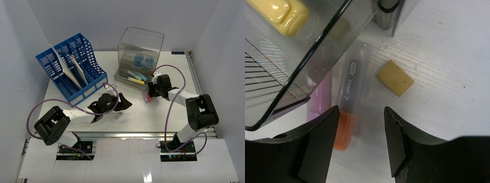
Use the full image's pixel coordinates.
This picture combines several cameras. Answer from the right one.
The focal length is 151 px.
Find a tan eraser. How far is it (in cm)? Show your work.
Pixel: (396, 78)
Edge pixels: (383, 67), (407, 89)
Span in pixels = sqrt((407 - 383)^2 + (89 - 67)^2) = 33 px
Physical span ≈ 3.2 cm
Distance from the camera = focal length * physical span / span in pixels = 151 * 3.2 / 33 = 14.6 cm
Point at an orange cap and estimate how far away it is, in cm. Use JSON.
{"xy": [345, 128], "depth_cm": 15.4}
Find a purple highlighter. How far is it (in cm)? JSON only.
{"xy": [319, 101], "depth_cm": 15.7}
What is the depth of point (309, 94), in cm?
11.3
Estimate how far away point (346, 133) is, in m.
0.155
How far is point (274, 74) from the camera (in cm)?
17.0
